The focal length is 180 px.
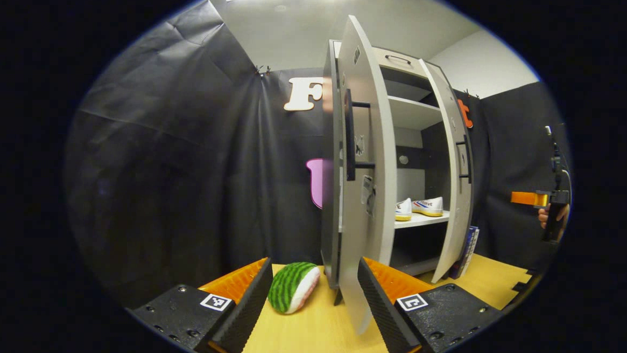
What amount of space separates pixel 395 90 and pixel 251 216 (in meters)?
1.05

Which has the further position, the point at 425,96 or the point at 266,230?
the point at 266,230

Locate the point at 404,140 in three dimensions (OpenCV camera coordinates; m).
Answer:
(0.444, -0.202, 0.743)

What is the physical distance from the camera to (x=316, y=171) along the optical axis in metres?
0.85

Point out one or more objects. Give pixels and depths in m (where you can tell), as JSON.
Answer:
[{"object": "grey shoe cabinet", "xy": [402, 63]}, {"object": "watermelon-patterned plush toy", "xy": [293, 286], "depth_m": 0.405}, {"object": "table", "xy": [305, 338]}]

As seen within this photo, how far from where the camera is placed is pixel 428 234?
643 mm

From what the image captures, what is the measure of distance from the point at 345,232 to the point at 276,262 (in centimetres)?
72.5

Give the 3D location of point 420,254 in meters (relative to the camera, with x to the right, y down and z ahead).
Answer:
(0.431, 0.353, 0.527)

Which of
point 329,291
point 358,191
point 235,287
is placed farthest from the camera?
point 329,291

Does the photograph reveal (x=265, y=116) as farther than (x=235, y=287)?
Yes

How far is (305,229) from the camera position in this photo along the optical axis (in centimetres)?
90.0

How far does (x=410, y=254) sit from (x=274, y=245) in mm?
731

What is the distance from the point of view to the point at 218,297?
0.202 feet

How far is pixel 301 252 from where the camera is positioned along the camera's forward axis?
892mm

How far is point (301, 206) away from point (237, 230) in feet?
1.24

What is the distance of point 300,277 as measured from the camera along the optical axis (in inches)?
17.47

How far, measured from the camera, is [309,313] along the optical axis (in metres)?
0.36

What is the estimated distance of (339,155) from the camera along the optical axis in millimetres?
439
